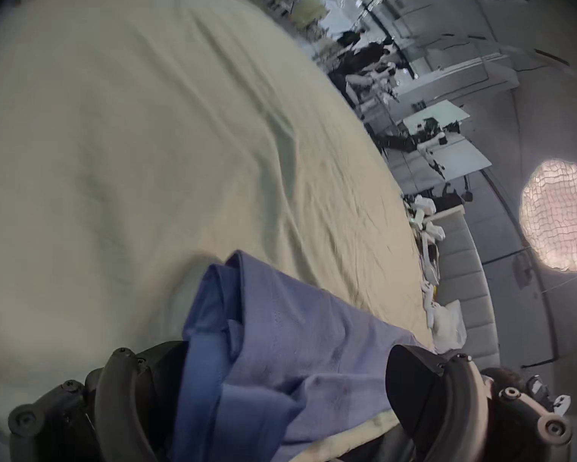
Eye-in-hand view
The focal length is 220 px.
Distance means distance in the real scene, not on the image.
Judging from the image, how far is point (389, 186) from point (411, 134)? Tell me briefly.
Roughly 241.7 centimetres.
Which one is closer up, point (434, 174) or point (382, 208)? Tell me briefly.
That's point (382, 208).
What's the z-distance of point (452, 116) from the camera? Tell me briefly.
The depth is 276.9 centimetres.
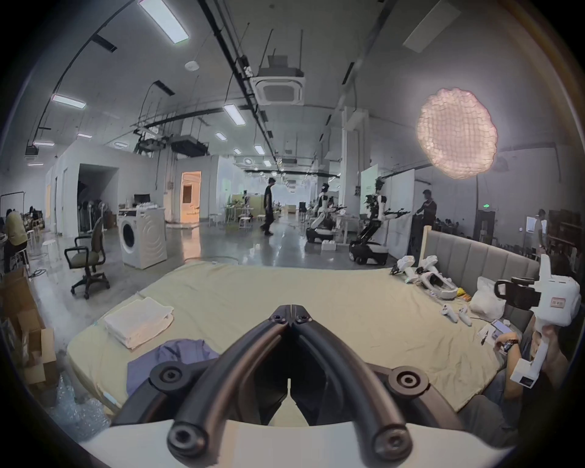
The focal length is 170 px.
Judging from the image, how far is point (290, 101) from point (183, 229)? Tell me briefly.
Roughly 515.6 centimetres.
Which one is closer up, point (290, 101) or point (183, 229)? Tell me briefly.
That's point (290, 101).
What's the z-distance of point (164, 129) from the camera? Tell me briefly.
The depth is 518.4 centimetres.
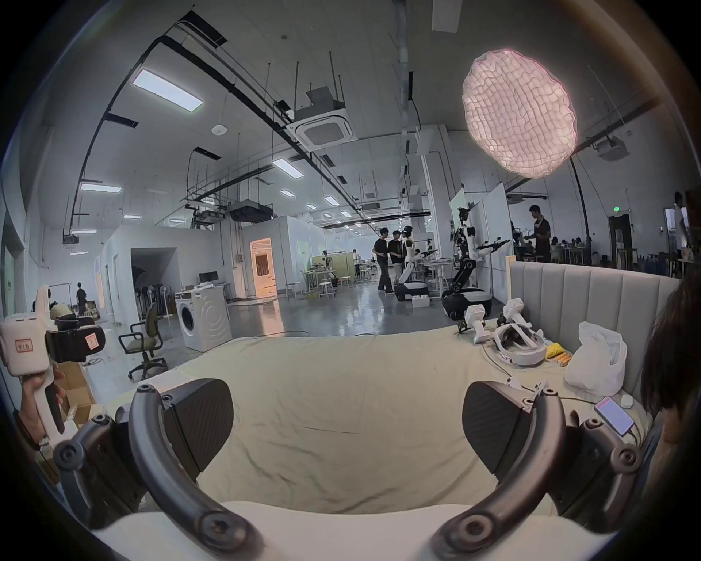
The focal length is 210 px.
Judging from the image, how far is point (175, 273) from point (254, 395)? Tell me briefly.
Roughly 765.4 centimetres.
Which one is closer up, point (503, 137) or point (321, 391)? Tell me briefly.
That's point (321, 391).
What's the z-distance of point (280, 385) from the camera? Tell me briefly.
The depth is 74.2 centimetres.
